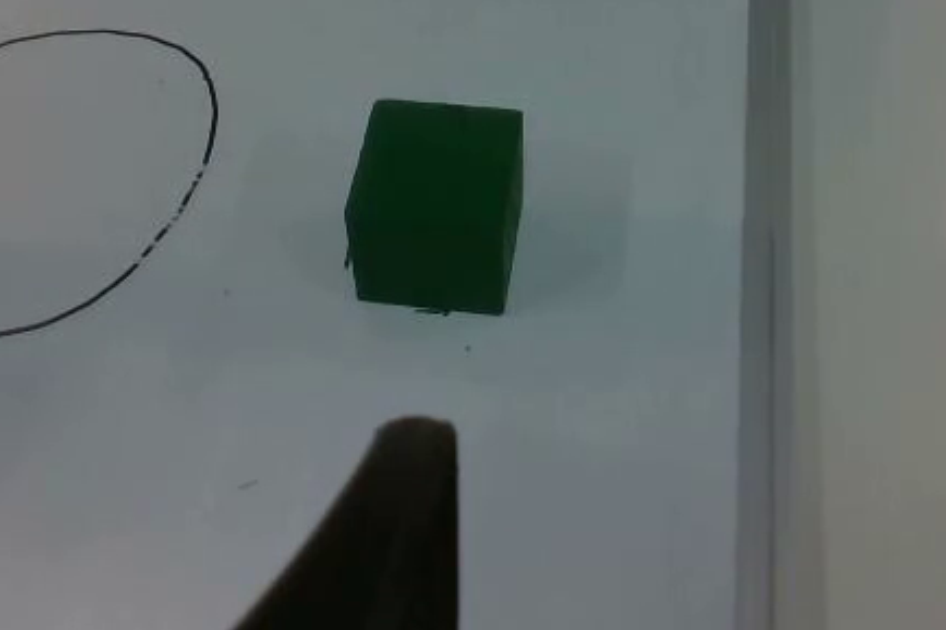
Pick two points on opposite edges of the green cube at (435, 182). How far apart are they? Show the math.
Real size ≈ 6.6 cm
Edge pixels: (423, 309), (443, 105)
Size in the image = √((443 - 423)² + (309 - 105)²) = 205 px
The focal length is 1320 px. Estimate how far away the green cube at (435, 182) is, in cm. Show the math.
Depth = focal length · real size / size in the image = 1320 · 6.6 / 205 = 42.5 cm
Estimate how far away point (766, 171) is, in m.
0.47
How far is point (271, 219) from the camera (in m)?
0.46
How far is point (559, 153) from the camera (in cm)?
47.5
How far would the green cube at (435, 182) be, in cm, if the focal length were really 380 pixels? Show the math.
Depth = focal length · real size / size in the image = 380 · 6.6 / 205 = 12.2 cm
